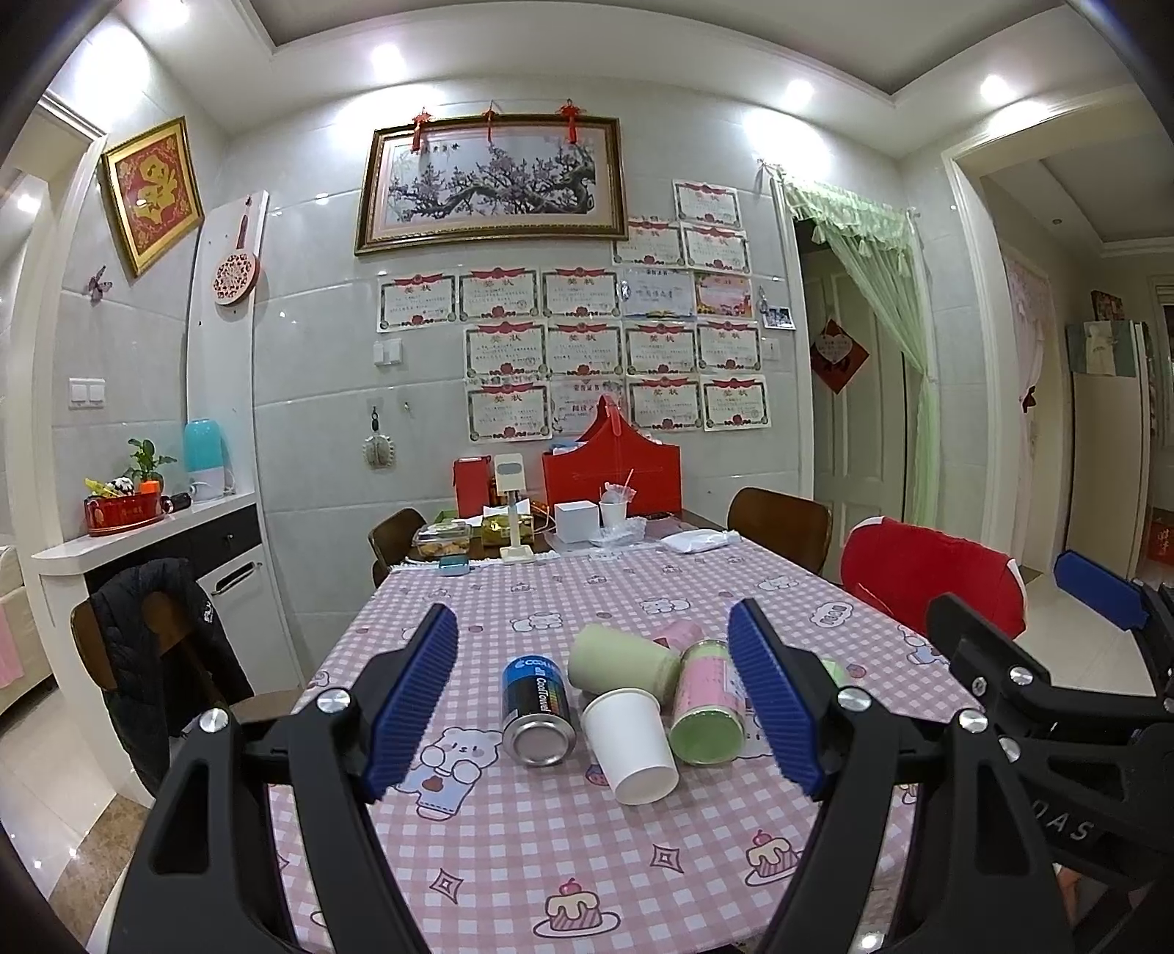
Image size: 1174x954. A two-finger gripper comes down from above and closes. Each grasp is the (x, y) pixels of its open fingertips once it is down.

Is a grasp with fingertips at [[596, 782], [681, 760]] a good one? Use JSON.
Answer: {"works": true}

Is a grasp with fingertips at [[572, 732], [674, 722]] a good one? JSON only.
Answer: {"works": false, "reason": "blocked"}

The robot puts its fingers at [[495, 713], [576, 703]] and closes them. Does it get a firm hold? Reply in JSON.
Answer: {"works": true}

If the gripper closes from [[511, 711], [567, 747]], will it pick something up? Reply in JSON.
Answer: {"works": false, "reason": "finger_hits_object"}

